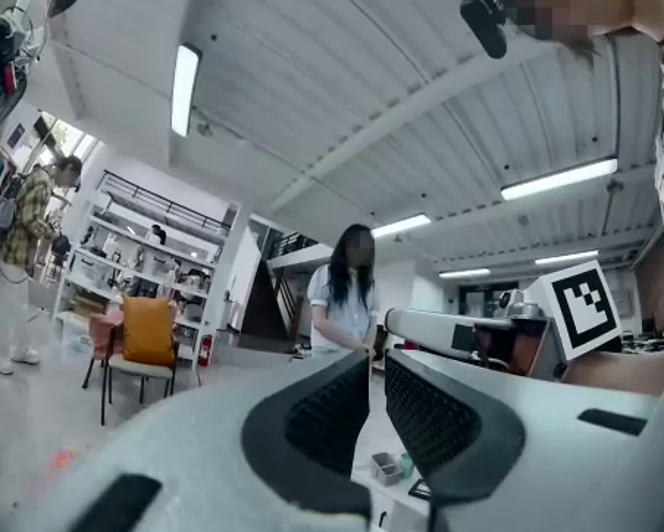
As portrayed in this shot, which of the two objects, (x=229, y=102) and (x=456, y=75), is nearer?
(x=456, y=75)

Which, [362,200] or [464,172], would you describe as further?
[362,200]

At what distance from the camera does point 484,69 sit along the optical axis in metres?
0.997

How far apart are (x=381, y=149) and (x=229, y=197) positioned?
2815mm

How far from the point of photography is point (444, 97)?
1333 millimetres

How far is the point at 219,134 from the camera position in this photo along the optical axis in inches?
100.95

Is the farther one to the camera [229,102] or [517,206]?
[517,206]

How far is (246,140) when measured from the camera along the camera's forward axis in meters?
2.262

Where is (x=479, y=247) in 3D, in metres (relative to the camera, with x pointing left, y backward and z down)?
(-3.132, -4.058, -0.350)

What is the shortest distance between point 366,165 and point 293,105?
1132 millimetres

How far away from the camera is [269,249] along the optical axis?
665.4 cm

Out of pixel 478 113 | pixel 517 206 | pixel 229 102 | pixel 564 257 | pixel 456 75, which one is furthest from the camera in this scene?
pixel 564 257

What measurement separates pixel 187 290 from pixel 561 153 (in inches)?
195.48

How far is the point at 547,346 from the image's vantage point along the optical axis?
12.5 centimetres

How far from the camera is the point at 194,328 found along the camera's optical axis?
333.8 centimetres

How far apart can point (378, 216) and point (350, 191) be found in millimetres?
840

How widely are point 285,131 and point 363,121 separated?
0.955m

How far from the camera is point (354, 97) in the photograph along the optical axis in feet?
5.645

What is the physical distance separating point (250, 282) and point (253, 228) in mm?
1785

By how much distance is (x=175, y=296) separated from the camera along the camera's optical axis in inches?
132.41

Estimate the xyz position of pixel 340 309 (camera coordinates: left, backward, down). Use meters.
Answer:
(-0.039, -1.154, 0.226)

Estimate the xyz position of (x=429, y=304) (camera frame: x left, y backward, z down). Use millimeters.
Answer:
(-2393, -5143, 1014)

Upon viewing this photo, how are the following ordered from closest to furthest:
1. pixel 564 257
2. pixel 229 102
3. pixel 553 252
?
pixel 229 102, pixel 564 257, pixel 553 252
